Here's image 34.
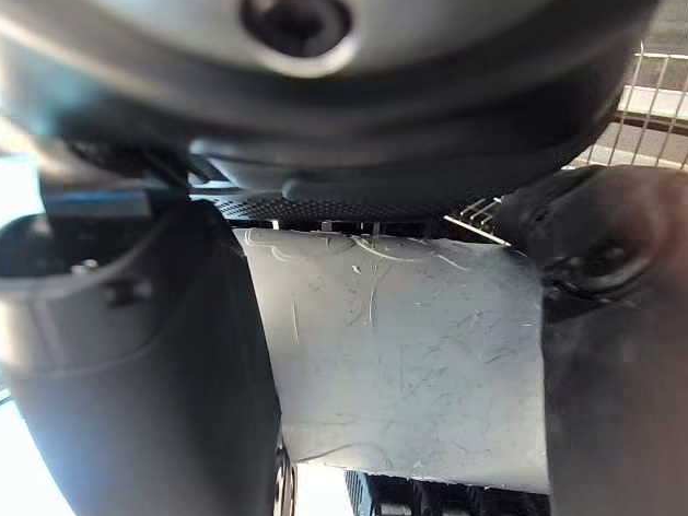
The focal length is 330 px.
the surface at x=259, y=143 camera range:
5 cm
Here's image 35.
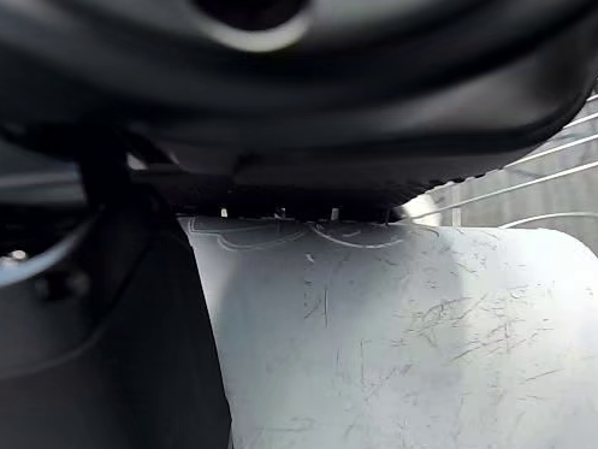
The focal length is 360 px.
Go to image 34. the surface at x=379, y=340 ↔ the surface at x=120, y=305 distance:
6 cm
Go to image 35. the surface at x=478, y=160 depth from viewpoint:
6 cm
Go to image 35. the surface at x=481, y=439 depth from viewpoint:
7 cm
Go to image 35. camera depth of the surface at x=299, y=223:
9 cm
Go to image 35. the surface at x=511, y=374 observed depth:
8 cm
